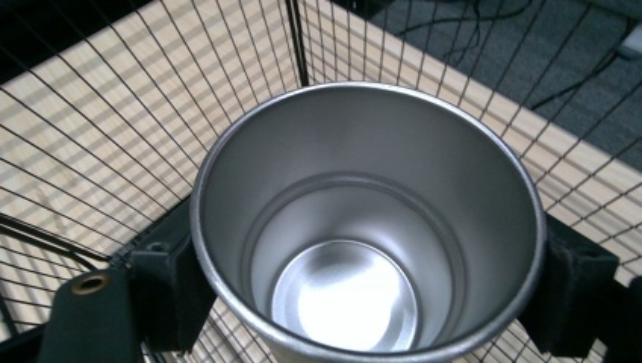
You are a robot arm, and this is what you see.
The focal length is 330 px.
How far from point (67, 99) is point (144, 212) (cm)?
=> 17.0
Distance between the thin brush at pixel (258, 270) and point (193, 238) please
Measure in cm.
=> not in the image
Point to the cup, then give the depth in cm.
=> (368, 227), 11.8 cm
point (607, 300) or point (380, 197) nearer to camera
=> point (607, 300)
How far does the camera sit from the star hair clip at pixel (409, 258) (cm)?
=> not in the image
